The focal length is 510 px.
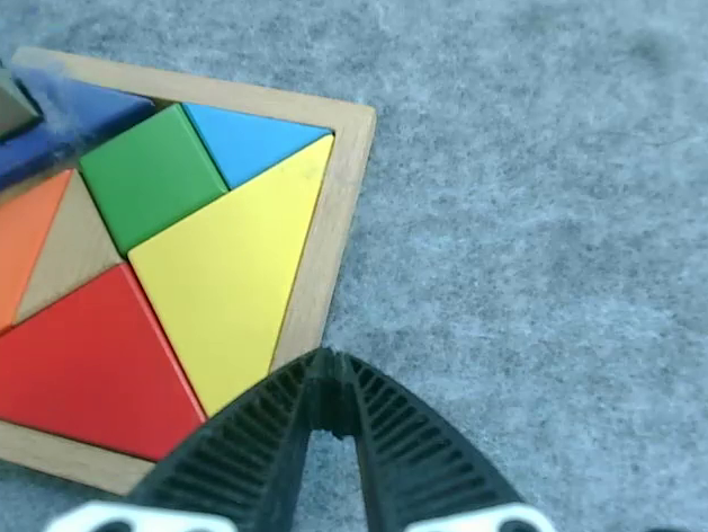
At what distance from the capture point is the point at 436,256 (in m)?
0.14

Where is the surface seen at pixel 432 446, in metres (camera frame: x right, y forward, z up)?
(0.015, 0.094, -0.033)

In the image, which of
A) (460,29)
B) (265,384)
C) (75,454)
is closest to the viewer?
(265,384)

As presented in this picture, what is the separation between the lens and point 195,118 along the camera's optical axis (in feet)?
0.50

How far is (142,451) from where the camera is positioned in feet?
0.43

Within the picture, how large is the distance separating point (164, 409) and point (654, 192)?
0.15 metres

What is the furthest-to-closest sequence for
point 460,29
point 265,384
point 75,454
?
point 460,29
point 75,454
point 265,384

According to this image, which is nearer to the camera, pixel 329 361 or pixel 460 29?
pixel 329 361

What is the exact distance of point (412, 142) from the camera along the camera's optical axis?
153 mm

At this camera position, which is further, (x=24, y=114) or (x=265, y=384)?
(x=24, y=114)

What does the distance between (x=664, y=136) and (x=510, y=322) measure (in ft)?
0.24

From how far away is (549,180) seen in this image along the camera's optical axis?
0.481 feet

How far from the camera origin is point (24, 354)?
14.0cm

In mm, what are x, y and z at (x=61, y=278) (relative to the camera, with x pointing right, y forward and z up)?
(-81, 143, -4)

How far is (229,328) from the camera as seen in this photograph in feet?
0.45

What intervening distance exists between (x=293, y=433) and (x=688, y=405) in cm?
10.4

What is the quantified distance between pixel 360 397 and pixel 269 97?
0.10m

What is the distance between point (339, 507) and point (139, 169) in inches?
4.30

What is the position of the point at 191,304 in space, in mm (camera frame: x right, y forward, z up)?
(-44, 139, -11)

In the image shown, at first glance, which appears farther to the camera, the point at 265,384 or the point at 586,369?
the point at 586,369

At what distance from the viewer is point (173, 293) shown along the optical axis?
140 mm

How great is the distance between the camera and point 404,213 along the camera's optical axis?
0.15 meters
